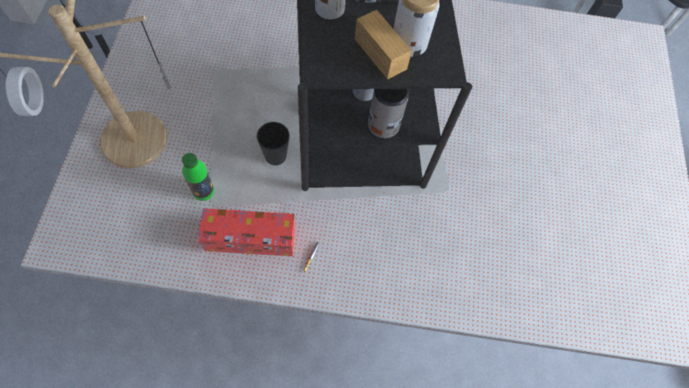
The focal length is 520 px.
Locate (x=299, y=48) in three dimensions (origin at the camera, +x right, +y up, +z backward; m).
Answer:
(-0.100, 0.321, -1.152)

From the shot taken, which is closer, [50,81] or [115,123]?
[115,123]

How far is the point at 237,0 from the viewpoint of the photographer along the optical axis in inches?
57.30

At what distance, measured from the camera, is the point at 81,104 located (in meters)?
2.374

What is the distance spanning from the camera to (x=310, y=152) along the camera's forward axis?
125.8 centimetres

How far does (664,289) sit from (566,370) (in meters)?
0.961

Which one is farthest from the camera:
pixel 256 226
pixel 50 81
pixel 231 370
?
pixel 50 81

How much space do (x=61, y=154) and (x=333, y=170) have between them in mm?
1586

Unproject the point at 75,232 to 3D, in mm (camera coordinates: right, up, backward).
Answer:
(-594, -84, -1148)

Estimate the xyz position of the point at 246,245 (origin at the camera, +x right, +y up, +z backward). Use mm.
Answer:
(-207, -108, -1096)

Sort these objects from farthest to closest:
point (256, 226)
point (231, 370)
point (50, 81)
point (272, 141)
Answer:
point (50, 81) → point (231, 370) → point (272, 141) → point (256, 226)

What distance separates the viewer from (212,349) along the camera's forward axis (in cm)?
196.0

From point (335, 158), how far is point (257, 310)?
3.271 ft

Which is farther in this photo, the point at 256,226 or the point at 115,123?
the point at 115,123

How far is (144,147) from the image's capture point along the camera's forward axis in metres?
1.230

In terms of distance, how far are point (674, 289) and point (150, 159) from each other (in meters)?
1.237

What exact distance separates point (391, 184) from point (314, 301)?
0.330m

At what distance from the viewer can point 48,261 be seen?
111.7cm

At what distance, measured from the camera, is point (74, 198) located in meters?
1.181

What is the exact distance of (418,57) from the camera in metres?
0.909

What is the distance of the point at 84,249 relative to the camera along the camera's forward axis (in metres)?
1.133

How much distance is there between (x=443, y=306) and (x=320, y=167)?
0.425 m
